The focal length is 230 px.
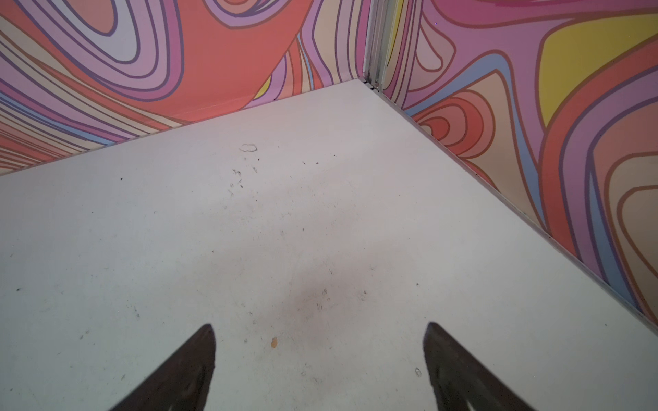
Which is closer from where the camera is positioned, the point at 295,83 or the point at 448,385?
the point at 448,385

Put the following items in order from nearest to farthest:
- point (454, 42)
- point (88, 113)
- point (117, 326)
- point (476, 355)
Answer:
1. point (476, 355)
2. point (117, 326)
3. point (454, 42)
4. point (88, 113)

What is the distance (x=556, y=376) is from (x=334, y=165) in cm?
29.9

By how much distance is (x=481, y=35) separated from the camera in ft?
1.03

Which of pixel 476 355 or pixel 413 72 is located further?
pixel 413 72

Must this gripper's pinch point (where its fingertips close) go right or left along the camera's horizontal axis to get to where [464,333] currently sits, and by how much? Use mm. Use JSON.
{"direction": "right", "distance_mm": 138}

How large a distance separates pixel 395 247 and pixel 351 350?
0.11 metres

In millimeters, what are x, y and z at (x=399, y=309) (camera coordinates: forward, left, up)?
(225, -82, -96)

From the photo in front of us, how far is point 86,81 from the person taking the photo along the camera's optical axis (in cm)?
35.7

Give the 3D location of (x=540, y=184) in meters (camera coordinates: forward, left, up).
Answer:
(0.306, -0.301, 0.026)

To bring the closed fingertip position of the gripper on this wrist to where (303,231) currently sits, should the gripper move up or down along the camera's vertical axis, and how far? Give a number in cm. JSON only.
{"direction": "up", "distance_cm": 2.1}

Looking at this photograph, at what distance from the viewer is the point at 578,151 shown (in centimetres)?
26.1

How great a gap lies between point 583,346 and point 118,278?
45.7 centimetres

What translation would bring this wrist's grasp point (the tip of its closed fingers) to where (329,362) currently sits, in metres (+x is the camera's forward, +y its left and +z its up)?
(0.108, -0.013, -0.079)

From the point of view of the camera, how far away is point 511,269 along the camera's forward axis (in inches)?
9.61

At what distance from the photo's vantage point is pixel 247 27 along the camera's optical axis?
39.4 centimetres

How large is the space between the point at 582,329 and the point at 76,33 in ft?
2.22

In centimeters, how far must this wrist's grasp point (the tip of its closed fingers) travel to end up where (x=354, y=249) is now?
17.5

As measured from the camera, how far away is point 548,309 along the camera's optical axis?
22.1cm

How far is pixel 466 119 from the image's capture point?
1.230 feet

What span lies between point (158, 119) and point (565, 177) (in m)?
0.63

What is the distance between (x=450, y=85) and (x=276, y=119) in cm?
30.0

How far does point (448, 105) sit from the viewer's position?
39.8 cm

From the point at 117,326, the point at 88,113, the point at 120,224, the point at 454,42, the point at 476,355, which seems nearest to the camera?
the point at 476,355

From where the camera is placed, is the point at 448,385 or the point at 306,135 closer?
the point at 448,385

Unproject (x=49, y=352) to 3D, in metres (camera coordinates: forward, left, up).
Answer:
(0.213, 0.248, -0.129)

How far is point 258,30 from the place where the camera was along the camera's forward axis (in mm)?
402
